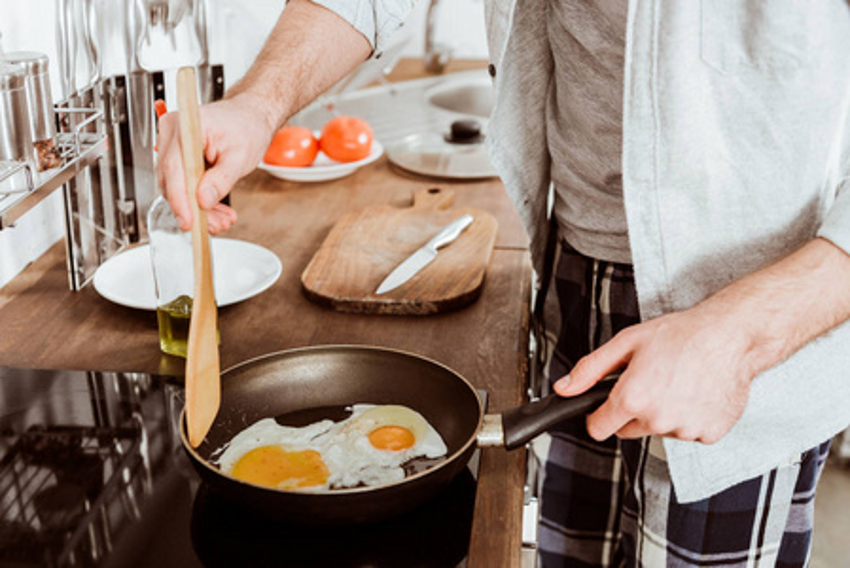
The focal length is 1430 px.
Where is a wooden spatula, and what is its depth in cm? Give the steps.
Pixel: (201, 267)
Edges: (190, 67), (197, 445)
Span in pixels = sqrt((197 - 190)**2 + (445 - 67)**2) = 378 px
Actual span ~ 31.0 cm
Distance = focal length * actual span / span in pixels = 1430 * 31.0 / 378 = 117.3 cm
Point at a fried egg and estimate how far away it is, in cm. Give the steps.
Pixel: (332, 449)
Edges: (218, 462), (442, 438)
Span in pixels = sqrt((442 - 218)**2 + (462 - 438)**2) = 225 px
Actual span ~ 18.8 cm
Distance = focal length * actual span / span in pixels = 1430 * 18.8 / 225 = 119.5 cm
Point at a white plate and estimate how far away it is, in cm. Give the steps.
Pixel: (226, 273)
Edges: (95, 283), (281, 266)
Span in pixels = sqrt((281 - 95)**2 + (283 - 266)**2) = 187 px
Actual span ~ 19.9 cm
Distance = focal length * actual span / span in pixels = 1430 * 19.9 / 187 = 152.2 cm
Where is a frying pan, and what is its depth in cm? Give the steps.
Pixel: (381, 389)
Edges: (180, 434), (604, 396)
Span in pixels = sqrt((604 - 180)**2 + (434 - 396)**2) = 426 px
Actual span ~ 37.3 cm
Distance = focal length * actual span / span in pixels = 1430 * 37.3 / 426 = 125.2 cm
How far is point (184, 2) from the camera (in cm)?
173.6
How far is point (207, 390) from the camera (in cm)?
118.1
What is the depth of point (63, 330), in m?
1.433
